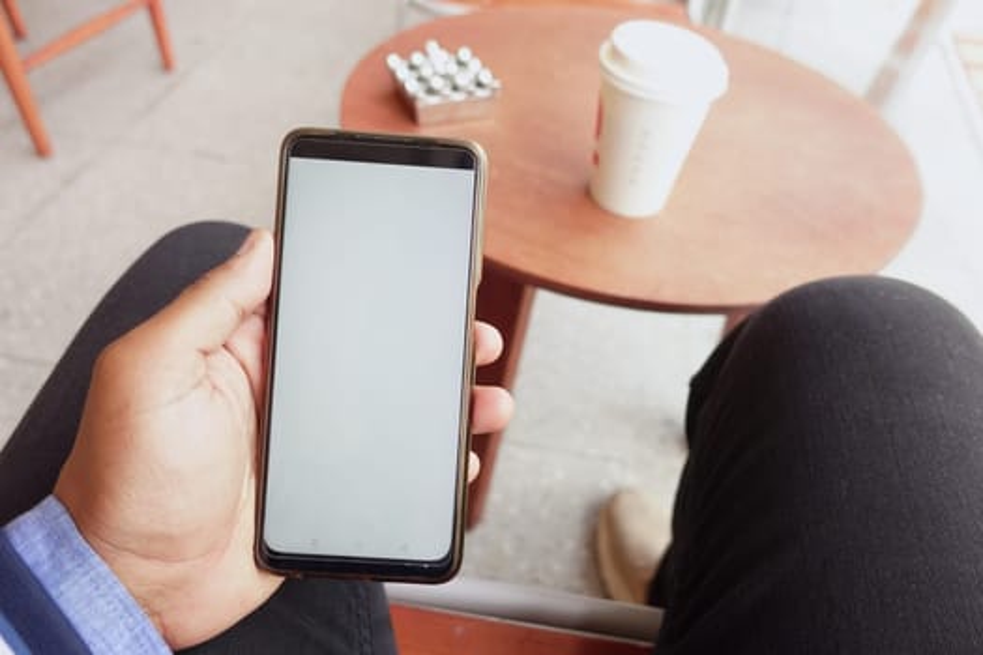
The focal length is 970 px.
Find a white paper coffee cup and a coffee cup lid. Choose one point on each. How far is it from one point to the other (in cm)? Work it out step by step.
White paper coffee cup: pixel (650, 113), depth ≈ 64.3 cm
Coffee cup lid: pixel (663, 62), depth ≈ 62.7 cm
Difference across the image ≈ 3.0 cm
Depth difference = 64.3 - 62.7 = 1.6 cm
Straight-line distance = √(difference across the image² + depth difference²) = √(3.0² + 1.6²) = 3.4 cm
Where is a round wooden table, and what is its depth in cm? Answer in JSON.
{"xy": [718, 214], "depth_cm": 75.4}
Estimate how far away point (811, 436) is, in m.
0.543
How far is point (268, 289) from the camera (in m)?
0.573
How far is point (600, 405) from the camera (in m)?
1.120
